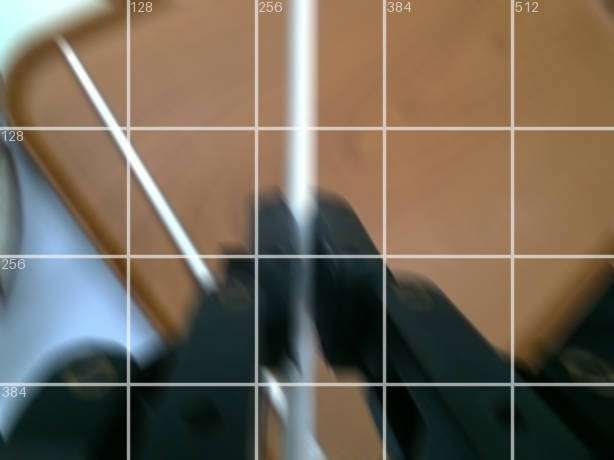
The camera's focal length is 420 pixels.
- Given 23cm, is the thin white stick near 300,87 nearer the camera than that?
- Yes.
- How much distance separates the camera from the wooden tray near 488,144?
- Roughly 25.4cm.
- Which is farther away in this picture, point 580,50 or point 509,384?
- Point 580,50.
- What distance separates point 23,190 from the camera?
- Roughly 16.8cm.
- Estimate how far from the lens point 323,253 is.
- Roughly 9.0cm.
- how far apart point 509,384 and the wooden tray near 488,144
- Roughly 22.3cm.
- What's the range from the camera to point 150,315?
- Roughly 16.6cm.
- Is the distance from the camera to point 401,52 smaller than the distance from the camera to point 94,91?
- No.
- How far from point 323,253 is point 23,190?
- Roughly 15.0cm.
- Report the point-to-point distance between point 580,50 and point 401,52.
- Roughly 14.4cm.
